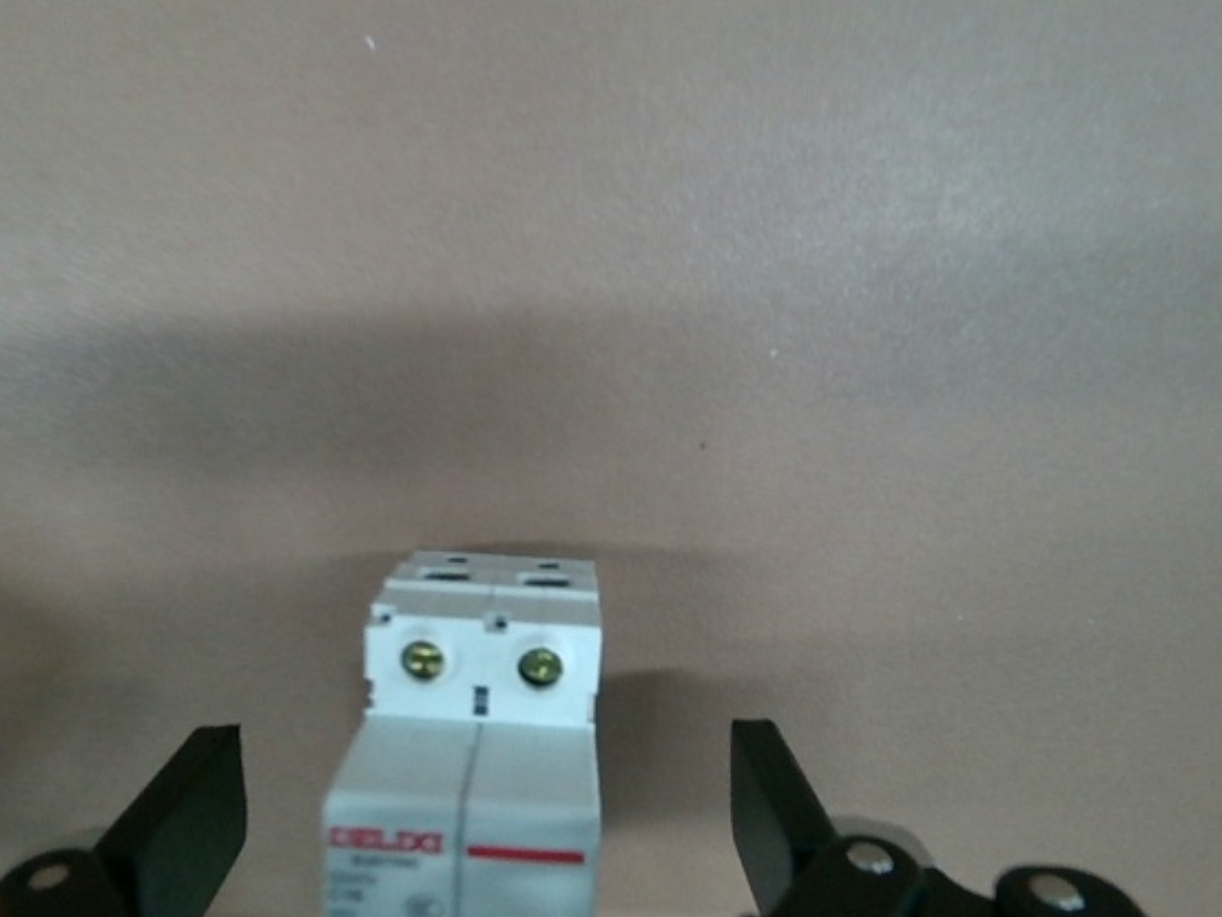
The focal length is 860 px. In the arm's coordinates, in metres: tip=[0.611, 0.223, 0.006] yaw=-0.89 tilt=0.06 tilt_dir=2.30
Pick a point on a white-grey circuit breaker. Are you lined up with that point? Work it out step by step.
White-grey circuit breaker: at (461, 829)
Going straight down, the gripper lands at: (486, 740)
Offset right in the picture ≈ 0.003 m
Offset up in the picture ≈ 0.015 m, ignoring height (the point only appears below the landing spot because of the viewpoint)
Picture right, in the arm's axes = (cos(yaw), sin(yaw)) = (cos(-0.89), sin(-0.89)) = (0.629, -0.777)
Picture up, in the arm's axes = (-sin(yaw), cos(yaw)) = (0.777, 0.629)
Move = offset right * picture right + offset up * picture up = 0.003 * (0.629, -0.777) + 0.015 * (0.777, 0.629) = (0.014, 0.007) m
Goal = tip + move = (0.611, 0.223) + (0.014, 0.007) = (0.625, 0.230) m
Distance to move = sqrt(0.014^2 + 0.007^2) = 0.016 m
Lined up (within 0.02 m)? 0.016 < 0.02, so yes
